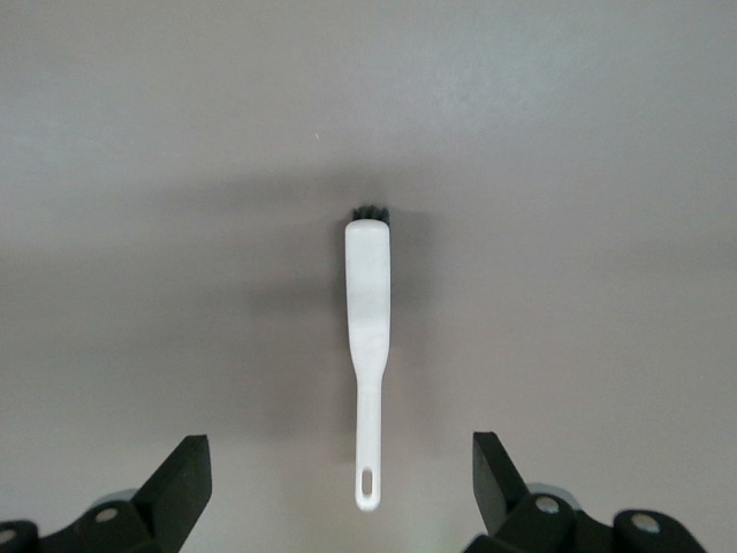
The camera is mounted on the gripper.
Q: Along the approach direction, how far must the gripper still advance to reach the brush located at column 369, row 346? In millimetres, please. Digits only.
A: 251
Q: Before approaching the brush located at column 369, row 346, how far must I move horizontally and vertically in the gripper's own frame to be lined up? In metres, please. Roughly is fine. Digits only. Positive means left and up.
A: (-0.01, -0.03)
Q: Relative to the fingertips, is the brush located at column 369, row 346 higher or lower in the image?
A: higher
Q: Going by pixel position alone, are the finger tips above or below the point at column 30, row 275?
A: below
